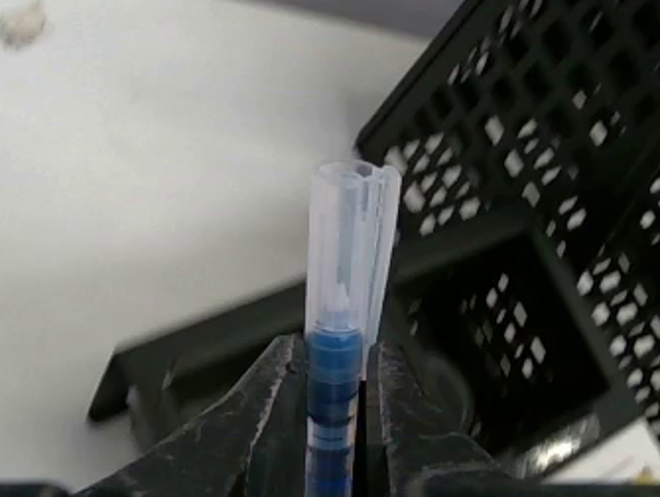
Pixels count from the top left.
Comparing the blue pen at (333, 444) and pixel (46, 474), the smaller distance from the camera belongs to the blue pen at (333, 444).
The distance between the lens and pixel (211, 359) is 10 inches.
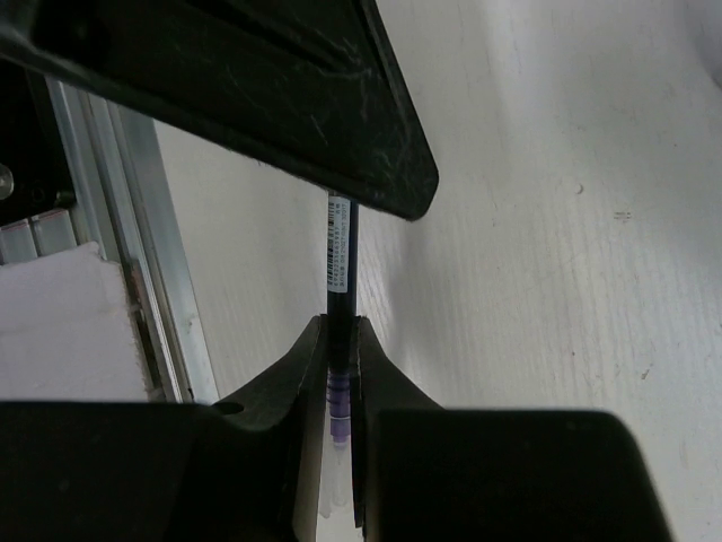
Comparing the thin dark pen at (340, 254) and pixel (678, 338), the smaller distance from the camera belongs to the thin dark pen at (340, 254).
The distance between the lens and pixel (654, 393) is 7 inches.
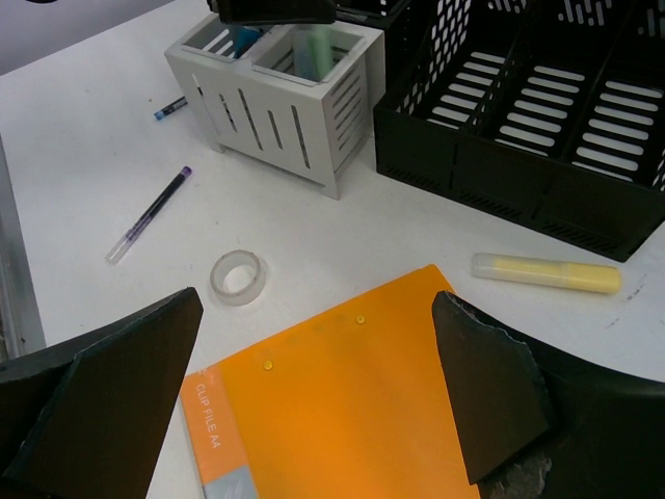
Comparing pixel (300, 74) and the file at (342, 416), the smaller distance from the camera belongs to the file at (342, 416).
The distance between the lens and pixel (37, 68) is 26 inches.
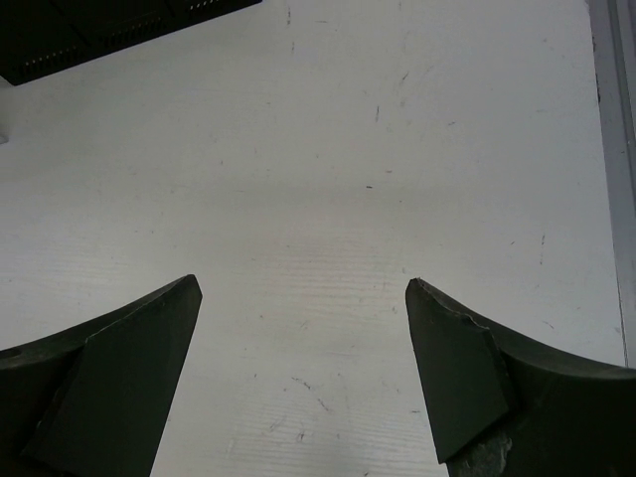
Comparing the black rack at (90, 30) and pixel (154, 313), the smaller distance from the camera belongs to pixel (154, 313).
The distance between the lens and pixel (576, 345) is 11 inches.
